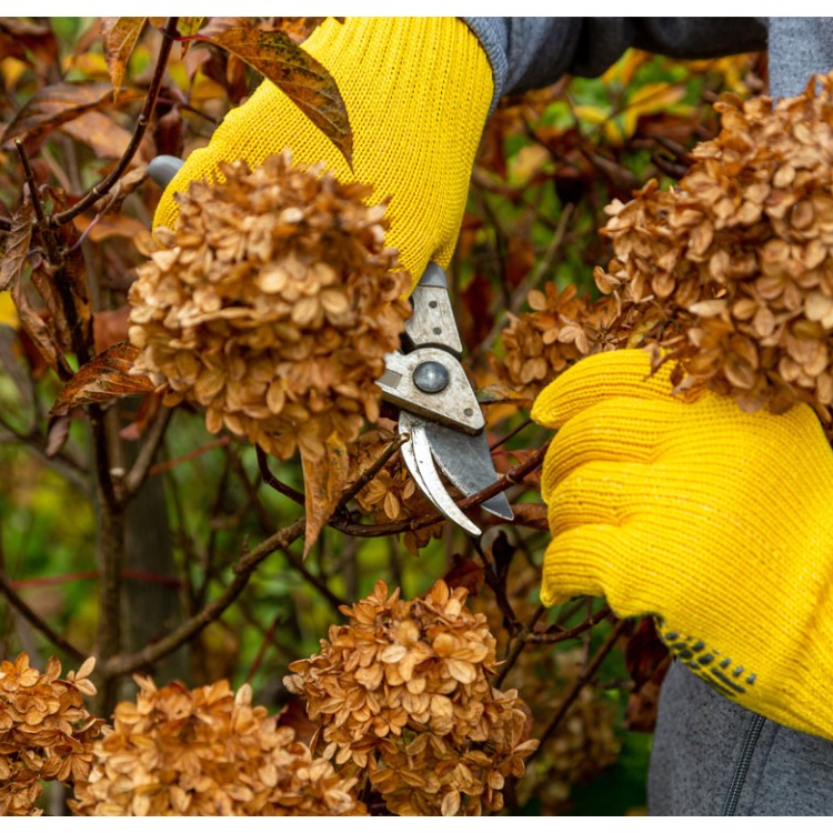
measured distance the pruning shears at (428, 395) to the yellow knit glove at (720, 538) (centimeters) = 14.6
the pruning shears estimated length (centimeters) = 20.9
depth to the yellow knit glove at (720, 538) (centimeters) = 69.9
